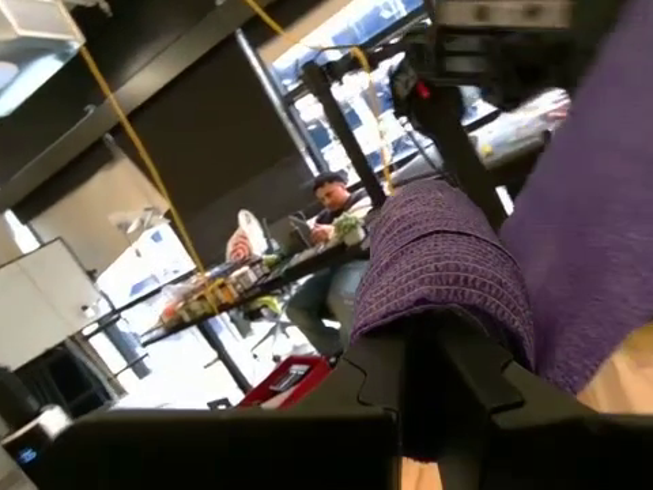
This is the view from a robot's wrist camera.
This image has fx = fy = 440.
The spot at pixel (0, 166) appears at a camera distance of 4176 mm.
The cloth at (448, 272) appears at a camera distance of 95 mm.
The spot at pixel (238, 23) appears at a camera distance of 3321 mm.
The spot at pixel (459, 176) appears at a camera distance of 541 mm.
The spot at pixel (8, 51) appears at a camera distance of 2928 mm.
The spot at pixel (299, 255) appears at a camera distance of 2281 mm.
